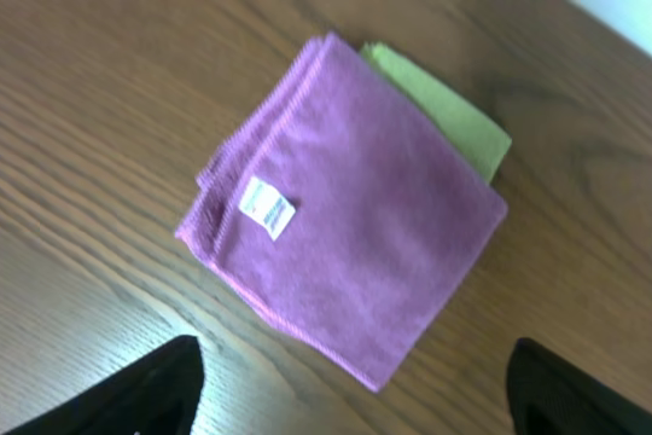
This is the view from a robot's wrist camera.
Lining my fingers up with the white tag at pixel x=265, y=204 takes a sideways move of 48 millimetres to the left.
Along where the gripper points, the separation between its tips and the white tag at pixel x=265, y=204 is 131 millimetres.
To line up with the green cloth at pixel x=467, y=127, the gripper must shift right.
The remaining forward travel before the fingers are even with the green cloth at pixel x=467, y=127 is 188 millimetres.
